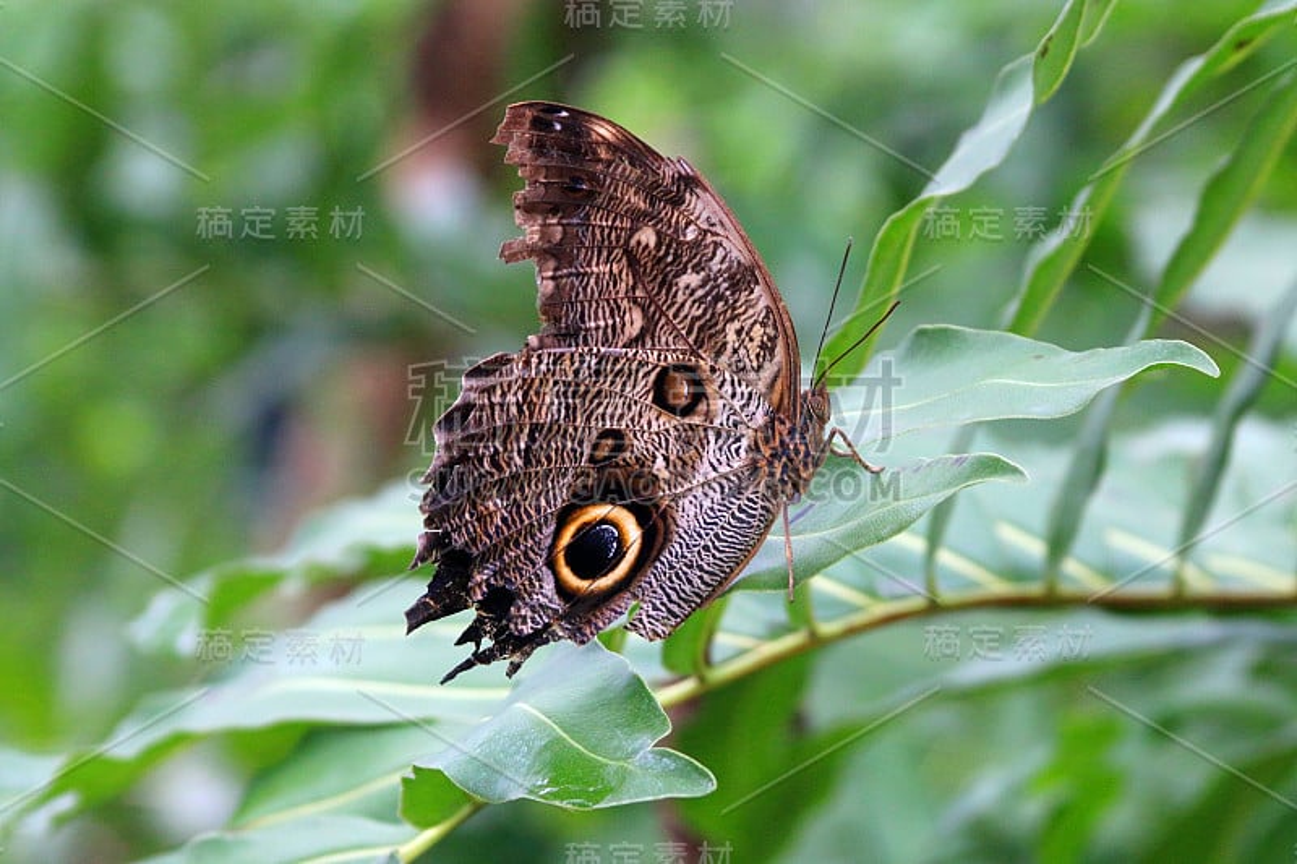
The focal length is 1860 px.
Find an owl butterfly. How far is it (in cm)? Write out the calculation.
Location: (615, 409)
Endpoints: (571, 637), (668, 161)
Size in the image = √((668 - 571)² + (637 - 161)²) = 486 px
Physical size ≈ 7.7 cm
Depth = focal length × physical size / size in the image = 1860 × 7.7 / 486 = 29.5 cm
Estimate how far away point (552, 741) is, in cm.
25.0
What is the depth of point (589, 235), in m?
0.292
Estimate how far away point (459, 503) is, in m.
0.290
